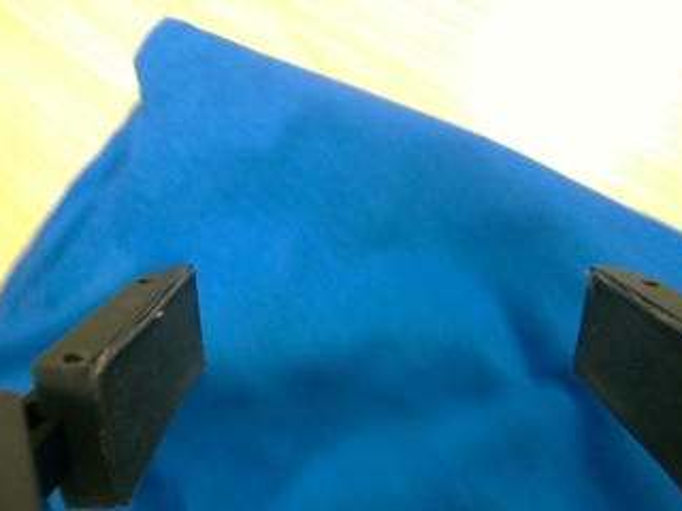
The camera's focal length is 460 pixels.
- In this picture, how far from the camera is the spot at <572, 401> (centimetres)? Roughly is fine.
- Somewhere near 11 centimetres.
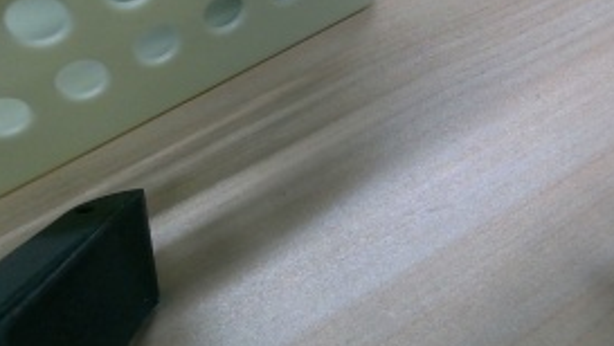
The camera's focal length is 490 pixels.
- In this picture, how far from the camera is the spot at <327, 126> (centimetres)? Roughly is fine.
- Somewhere near 11 centimetres.
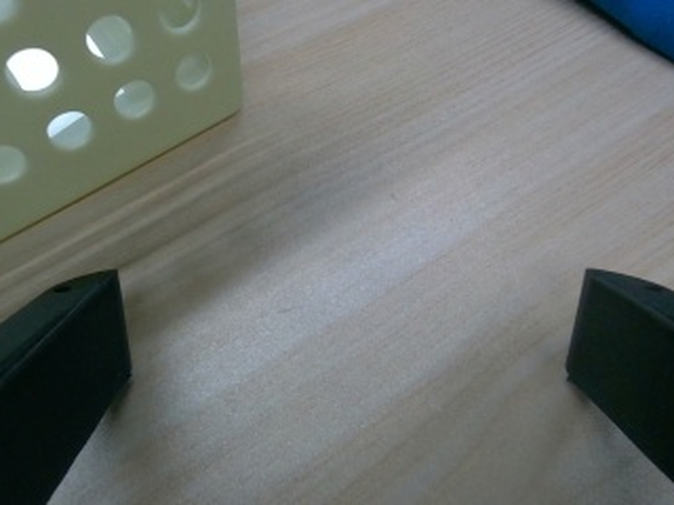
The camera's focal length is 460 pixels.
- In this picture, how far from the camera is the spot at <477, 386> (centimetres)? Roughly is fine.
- Somewhere near 10 centimetres.
